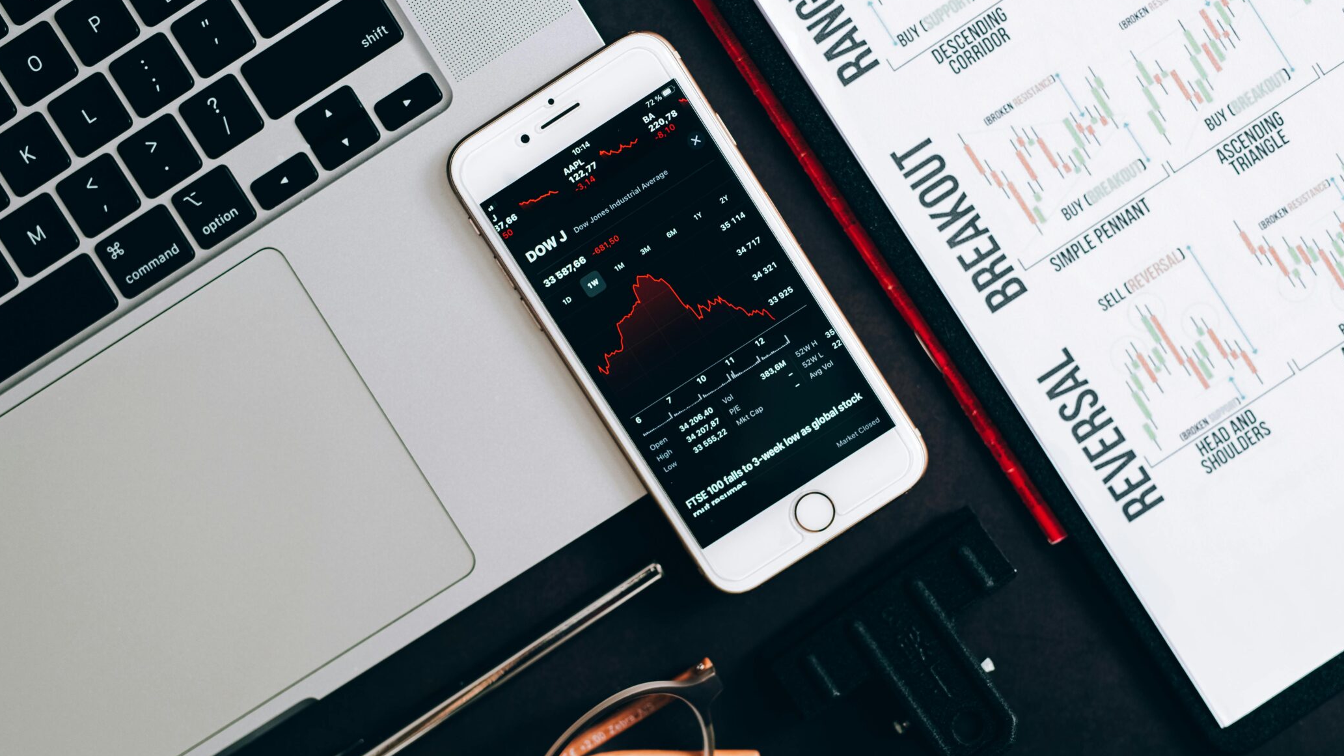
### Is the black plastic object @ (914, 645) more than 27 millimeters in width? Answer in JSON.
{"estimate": true}

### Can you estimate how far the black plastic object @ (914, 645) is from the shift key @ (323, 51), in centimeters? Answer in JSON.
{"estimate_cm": 20.2}

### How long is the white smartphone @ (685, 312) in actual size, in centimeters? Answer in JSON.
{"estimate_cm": 13.0}

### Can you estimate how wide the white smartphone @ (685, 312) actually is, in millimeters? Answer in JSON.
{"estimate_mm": 63}

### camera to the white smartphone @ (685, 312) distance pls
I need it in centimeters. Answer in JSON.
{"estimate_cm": 28.0}

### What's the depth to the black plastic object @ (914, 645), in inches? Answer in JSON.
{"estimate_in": 11.6}

